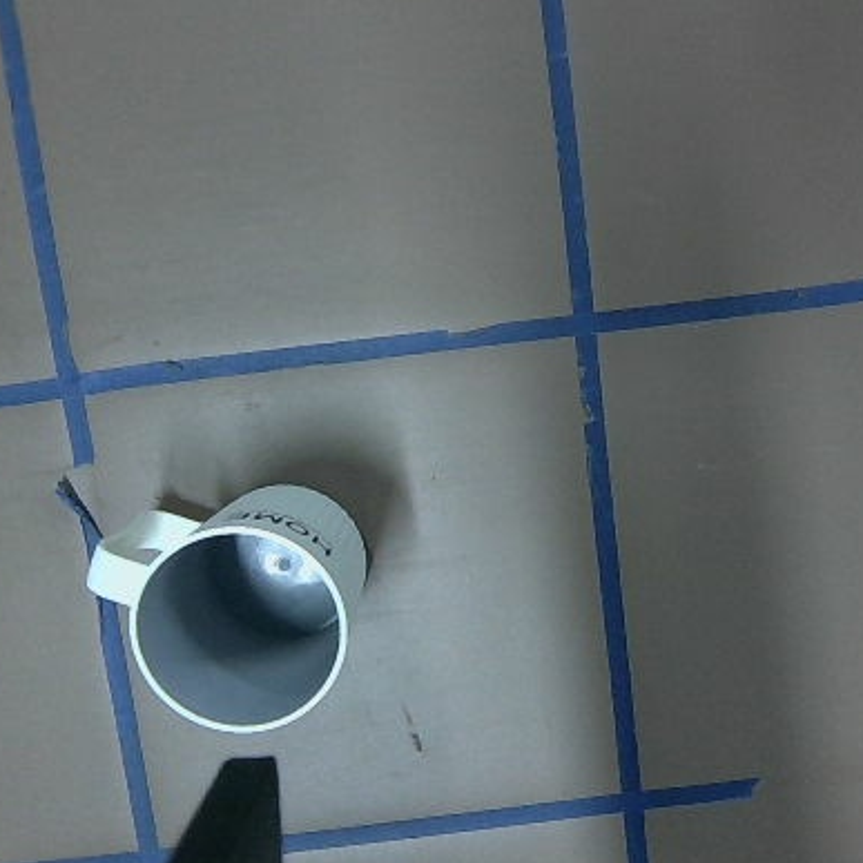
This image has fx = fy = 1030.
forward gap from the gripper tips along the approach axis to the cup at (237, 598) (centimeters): 32.9
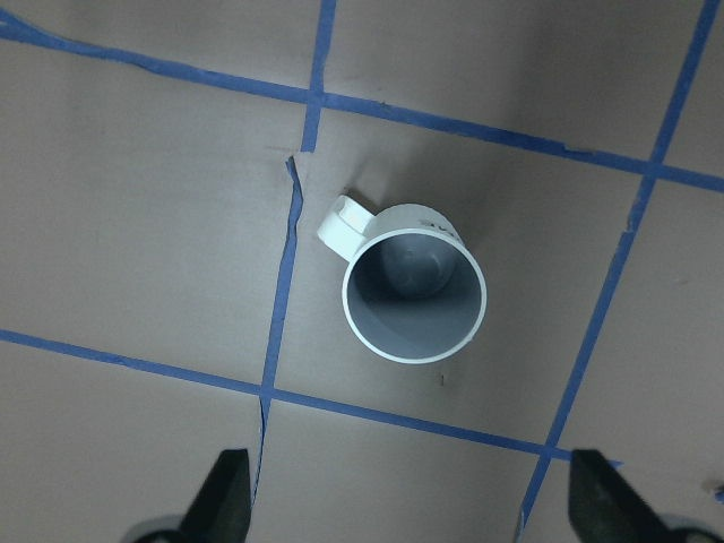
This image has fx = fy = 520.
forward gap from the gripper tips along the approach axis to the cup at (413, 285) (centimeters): 24.3
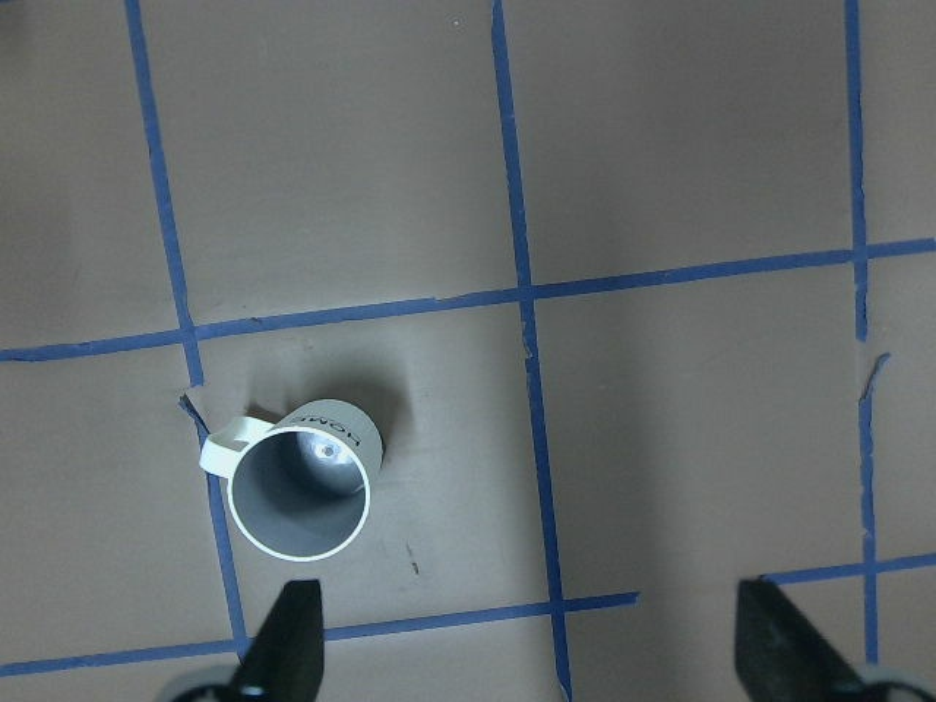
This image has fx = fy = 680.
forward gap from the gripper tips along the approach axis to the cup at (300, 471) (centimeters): 32.9
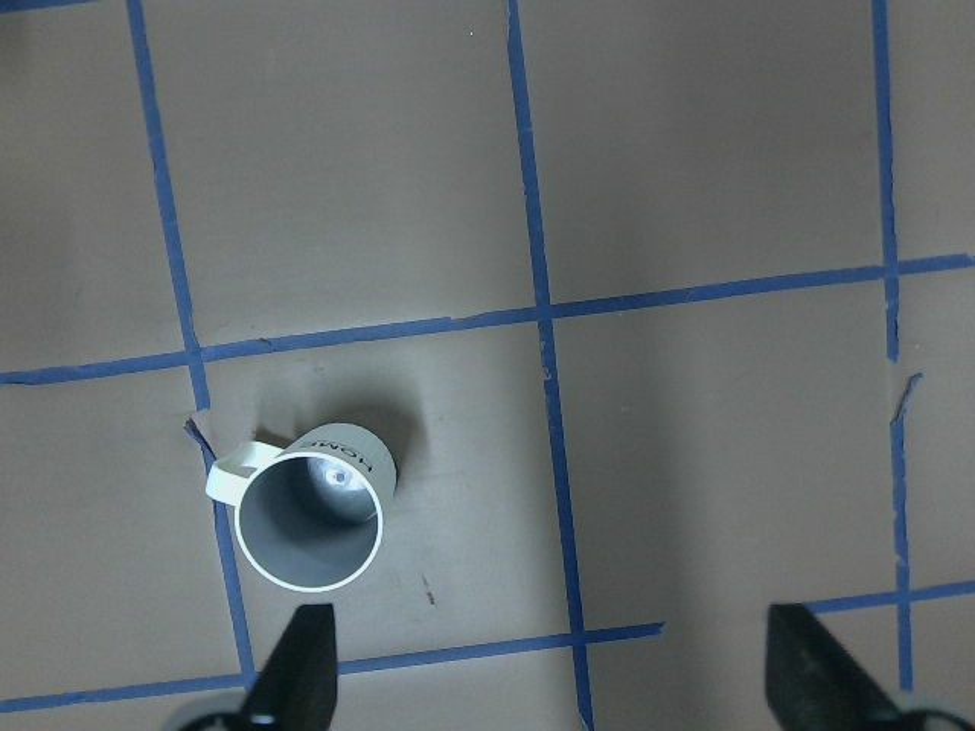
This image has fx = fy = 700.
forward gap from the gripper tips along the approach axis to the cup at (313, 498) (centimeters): 33.0
